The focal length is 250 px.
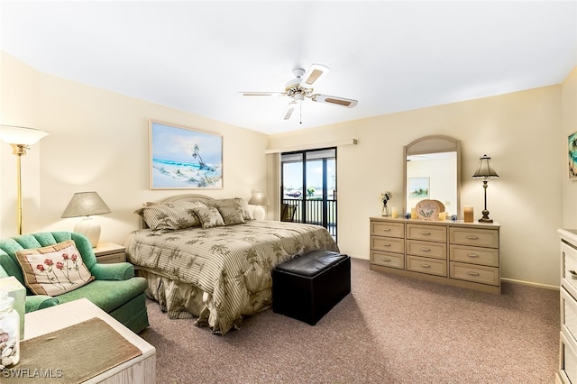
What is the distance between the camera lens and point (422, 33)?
2045 mm

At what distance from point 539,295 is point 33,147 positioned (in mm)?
5757

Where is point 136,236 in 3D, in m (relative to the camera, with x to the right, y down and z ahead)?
(-1.82, 0.54, 3.01)

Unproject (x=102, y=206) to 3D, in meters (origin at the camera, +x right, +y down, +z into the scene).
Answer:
(-2.02, 0.16, 2.72)

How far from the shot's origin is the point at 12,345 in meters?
0.77

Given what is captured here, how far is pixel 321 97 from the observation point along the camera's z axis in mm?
2580

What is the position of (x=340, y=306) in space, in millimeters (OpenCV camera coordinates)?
(551, 1213, 2670)

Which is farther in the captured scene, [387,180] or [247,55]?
[387,180]

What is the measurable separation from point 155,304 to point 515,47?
14.1 ft

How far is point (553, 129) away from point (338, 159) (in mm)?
2806

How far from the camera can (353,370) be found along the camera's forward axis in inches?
68.1

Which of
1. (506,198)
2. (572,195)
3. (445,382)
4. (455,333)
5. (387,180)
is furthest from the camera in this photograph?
(387,180)

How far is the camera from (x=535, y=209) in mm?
3139

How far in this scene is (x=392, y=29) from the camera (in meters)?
1.99

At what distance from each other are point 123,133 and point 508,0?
13.3 ft

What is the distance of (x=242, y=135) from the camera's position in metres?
5.00

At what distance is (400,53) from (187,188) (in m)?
3.42

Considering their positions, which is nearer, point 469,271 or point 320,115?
point 469,271

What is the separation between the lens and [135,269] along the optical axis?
292cm

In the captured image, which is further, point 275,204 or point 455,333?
point 275,204

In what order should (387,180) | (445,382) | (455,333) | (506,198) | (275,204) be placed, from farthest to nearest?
1. (275,204)
2. (387,180)
3. (506,198)
4. (455,333)
5. (445,382)

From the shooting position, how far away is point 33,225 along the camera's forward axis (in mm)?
2580

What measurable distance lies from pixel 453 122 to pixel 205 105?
363 cm
